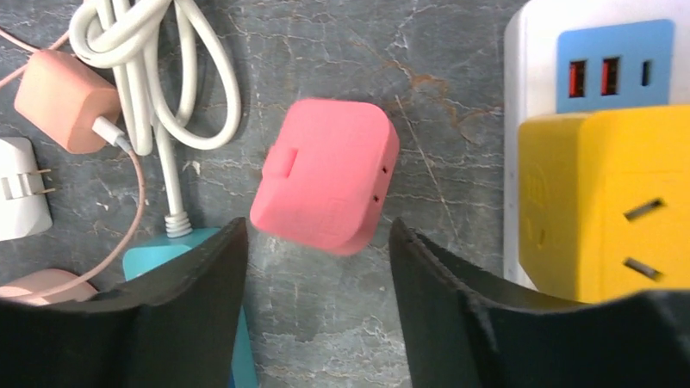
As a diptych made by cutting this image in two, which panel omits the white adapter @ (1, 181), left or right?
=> right
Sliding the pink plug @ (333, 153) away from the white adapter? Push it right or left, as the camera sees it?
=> right
